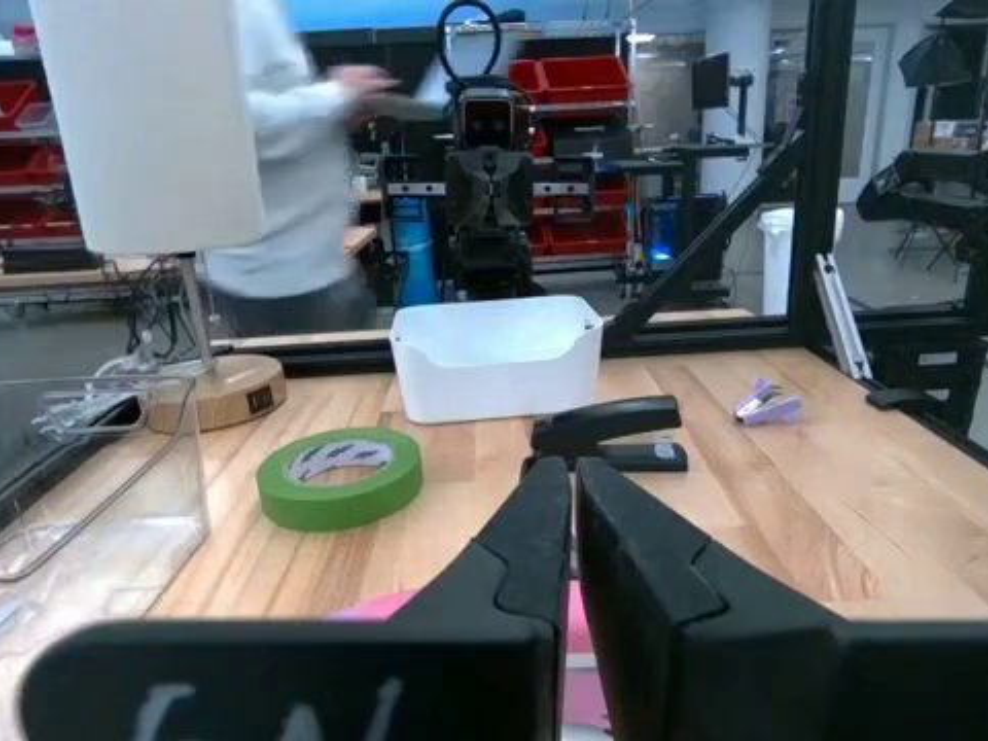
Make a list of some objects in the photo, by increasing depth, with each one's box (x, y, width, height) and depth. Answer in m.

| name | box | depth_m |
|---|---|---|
| green tape roll | [257, 428, 165, 103] | 0.454 |
| black stapler | [523, 395, 164, 78] | 0.522 |
| white table lamp | [31, 0, 253, 430] | 0.534 |
| purple tape dispenser | [735, 379, 68, 47] | 0.589 |
| white trash can | [757, 208, 87, 107] | 0.807 |
| red plastic bin | [541, 56, 89, 49] | 4.283 |
| red plastic bin | [35, 206, 47, 33] | 4.387 |

